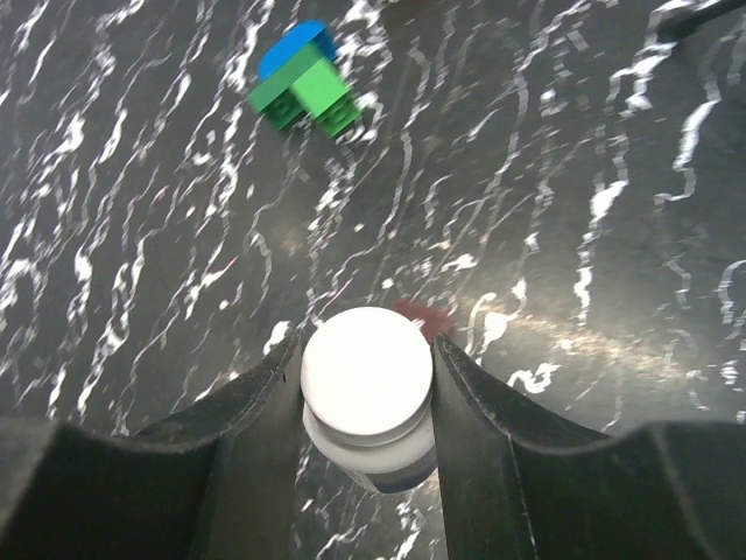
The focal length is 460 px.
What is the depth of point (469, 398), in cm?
9.2
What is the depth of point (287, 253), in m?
0.36
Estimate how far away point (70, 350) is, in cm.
40.5
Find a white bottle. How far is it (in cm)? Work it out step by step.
Pixel: (366, 372)
Opposite edges: (305, 402), (430, 398)
Apparent span = √((430 - 305)² + (402 - 398)²) = 125 px
True span ≈ 3.5 cm
Depth = focal length × true span / apparent span = 460 × 3.5 / 125 = 12.9 cm
